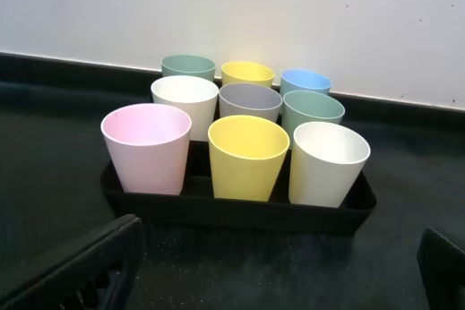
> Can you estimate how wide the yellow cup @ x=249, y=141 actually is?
Probably around 6.3cm.
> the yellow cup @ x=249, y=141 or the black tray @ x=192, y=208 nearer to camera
The black tray is closer to the camera.
